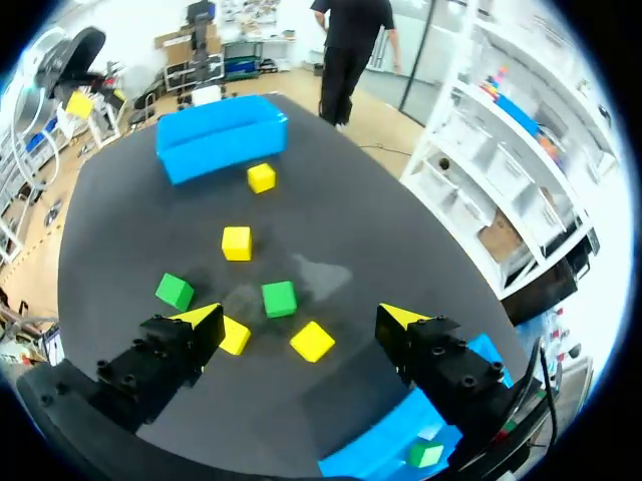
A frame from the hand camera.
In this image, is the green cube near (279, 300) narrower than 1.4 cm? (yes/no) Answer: no
